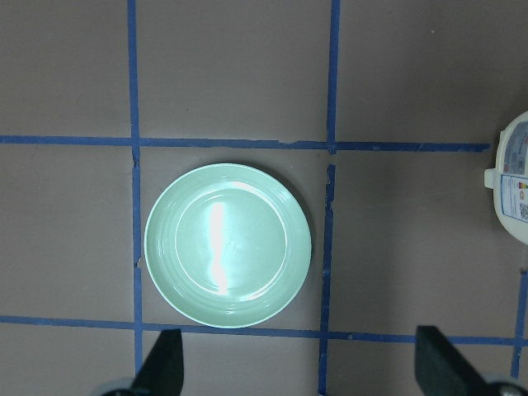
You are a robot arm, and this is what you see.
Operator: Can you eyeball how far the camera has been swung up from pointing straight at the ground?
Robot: 8°
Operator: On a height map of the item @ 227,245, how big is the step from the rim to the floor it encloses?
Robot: 1.5 centimetres
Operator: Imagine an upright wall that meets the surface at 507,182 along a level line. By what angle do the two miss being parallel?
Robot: 6°
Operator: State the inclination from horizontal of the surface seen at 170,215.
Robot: 19°
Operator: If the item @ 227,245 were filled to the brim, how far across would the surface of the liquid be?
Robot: 19.4 centimetres
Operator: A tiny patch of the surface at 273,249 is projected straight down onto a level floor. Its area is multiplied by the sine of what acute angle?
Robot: 88°
